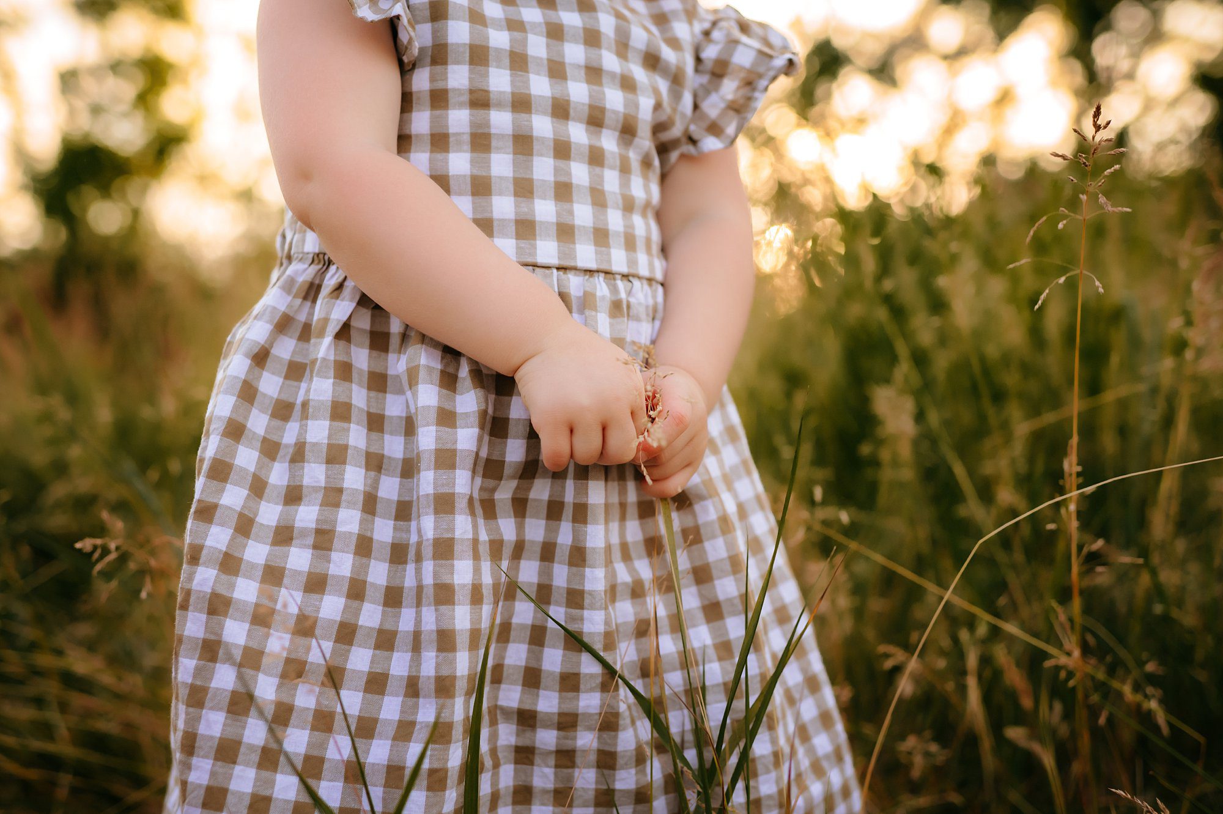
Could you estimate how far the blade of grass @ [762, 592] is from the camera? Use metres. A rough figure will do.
0.35 m
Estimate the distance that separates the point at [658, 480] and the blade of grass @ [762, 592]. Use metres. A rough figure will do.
0.09 m
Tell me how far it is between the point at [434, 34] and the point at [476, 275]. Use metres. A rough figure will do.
0.13 m
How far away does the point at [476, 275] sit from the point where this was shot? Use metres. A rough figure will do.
0.39 m
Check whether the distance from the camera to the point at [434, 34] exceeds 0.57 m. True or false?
False
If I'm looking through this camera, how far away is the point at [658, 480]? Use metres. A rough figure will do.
0.43 m
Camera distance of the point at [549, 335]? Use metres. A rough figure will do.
0.40 m
